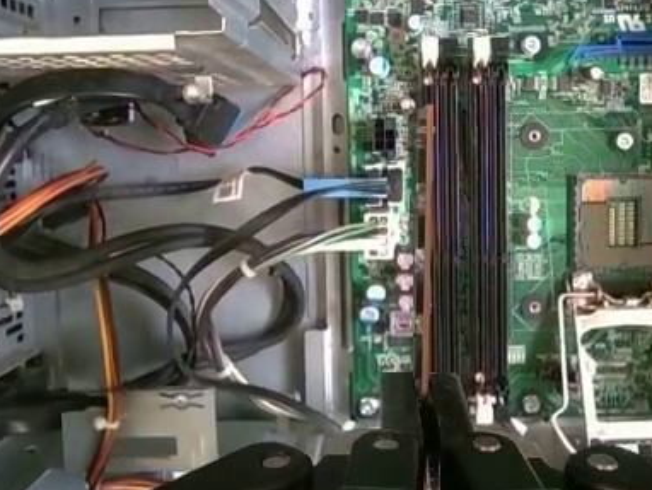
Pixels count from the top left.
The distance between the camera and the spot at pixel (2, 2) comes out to 26.5cm.
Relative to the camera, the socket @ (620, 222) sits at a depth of 28.4cm.
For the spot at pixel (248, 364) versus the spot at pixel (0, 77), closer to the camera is the spot at pixel (0, 77).
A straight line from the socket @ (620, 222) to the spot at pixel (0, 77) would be 25.4cm long.
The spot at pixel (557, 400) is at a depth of 29.9cm.
